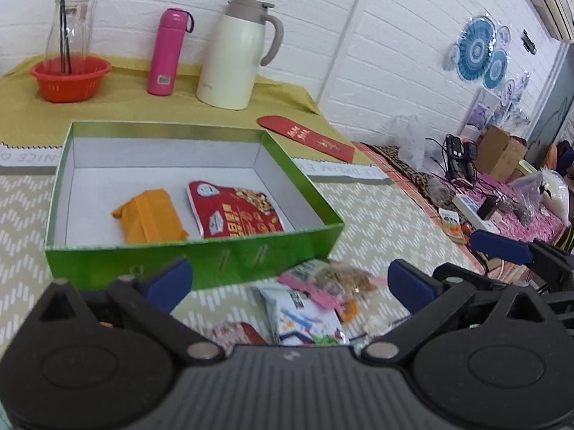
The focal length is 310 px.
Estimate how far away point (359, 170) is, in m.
0.611
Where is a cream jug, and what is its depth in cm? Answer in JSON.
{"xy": [238, 54], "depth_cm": 60.4}
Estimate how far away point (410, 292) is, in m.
0.110
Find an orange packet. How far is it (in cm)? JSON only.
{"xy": [149, 216], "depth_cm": 27.3}
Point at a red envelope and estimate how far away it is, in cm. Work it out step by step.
Position in the image: (305, 138)
Opposite edges: (261, 117), (353, 156)
Size in pixels = sqrt((353 - 261)^2 + (156 - 117)^2) = 100 px
Real size: about 22.5 cm
Depth = focal length * real size / size in pixels = 310 * 22.5 / 100 = 69.8 cm
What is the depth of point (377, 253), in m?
0.395
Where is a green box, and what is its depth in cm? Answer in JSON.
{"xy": [223, 260], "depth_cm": 24.7}
